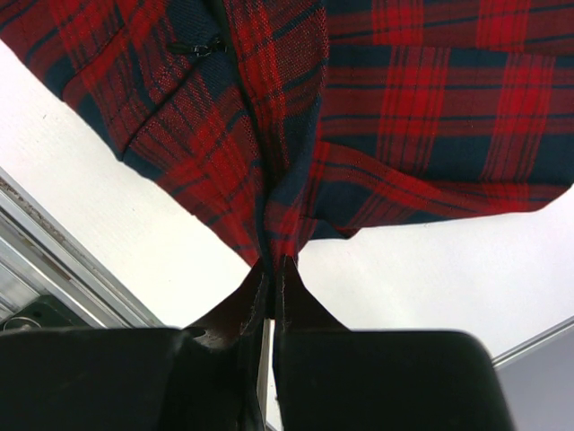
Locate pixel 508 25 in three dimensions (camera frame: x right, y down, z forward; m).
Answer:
(0.135, -0.118, 0.215)

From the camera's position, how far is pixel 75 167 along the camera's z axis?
253 mm

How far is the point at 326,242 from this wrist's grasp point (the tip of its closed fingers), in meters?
0.155

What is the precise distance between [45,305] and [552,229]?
45.3 cm

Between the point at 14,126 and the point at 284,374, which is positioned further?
the point at 14,126

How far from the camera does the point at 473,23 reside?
212 millimetres

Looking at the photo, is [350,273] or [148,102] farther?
[350,273]

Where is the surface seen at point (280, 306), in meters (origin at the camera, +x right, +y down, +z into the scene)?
(-0.002, 0.023, 0.091)

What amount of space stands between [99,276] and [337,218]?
0.201 metres

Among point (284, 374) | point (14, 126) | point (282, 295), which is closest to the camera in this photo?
point (284, 374)

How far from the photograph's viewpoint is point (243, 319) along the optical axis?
83 millimetres

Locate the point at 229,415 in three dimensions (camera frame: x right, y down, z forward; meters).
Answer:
(-0.010, 0.032, 0.057)

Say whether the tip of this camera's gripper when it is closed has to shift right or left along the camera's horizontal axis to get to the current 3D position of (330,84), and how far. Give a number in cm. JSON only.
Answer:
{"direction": "right", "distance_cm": 3.1}

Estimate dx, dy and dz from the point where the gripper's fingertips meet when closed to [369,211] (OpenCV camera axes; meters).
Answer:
(0.065, -0.024, 0.114)

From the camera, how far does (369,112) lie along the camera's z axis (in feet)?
0.762

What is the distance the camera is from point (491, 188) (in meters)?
0.262

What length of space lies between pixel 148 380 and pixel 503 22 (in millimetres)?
268

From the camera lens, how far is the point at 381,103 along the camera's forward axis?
22.9 cm

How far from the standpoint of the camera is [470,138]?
24.2cm

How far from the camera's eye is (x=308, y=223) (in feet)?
0.881

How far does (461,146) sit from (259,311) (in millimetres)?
214

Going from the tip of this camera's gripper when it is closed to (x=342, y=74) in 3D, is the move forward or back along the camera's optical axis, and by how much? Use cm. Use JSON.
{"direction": "forward", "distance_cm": 7.2}

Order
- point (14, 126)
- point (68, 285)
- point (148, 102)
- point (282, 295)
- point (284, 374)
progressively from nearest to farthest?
point (284, 374), point (282, 295), point (148, 102), point (14, 126), point (68, 285)

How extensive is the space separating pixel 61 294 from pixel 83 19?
22.7cm

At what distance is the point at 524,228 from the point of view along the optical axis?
0.315 metres
